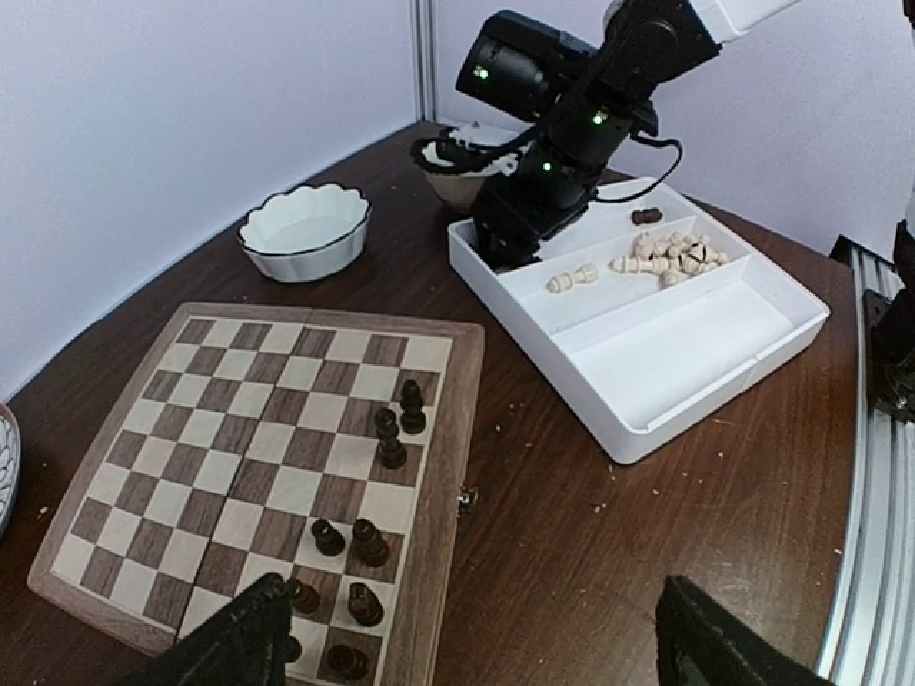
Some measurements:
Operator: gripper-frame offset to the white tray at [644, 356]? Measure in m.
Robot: 0.139 m right / 0.069 m down / 0.283 m forward
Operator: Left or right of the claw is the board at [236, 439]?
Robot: Left
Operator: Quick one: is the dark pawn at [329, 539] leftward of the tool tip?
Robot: Yep
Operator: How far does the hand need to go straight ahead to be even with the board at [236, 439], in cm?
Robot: 18.5 cm
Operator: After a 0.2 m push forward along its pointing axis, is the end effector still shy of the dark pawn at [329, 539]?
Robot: Nope
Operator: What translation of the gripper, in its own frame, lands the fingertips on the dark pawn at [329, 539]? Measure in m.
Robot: 0.079 m left / 0.104 m down / 0.116 m forward
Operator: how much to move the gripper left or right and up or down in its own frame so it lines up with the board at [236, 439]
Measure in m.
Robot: 0.163 m left / 0.088 m down
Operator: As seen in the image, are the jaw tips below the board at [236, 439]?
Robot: Yep
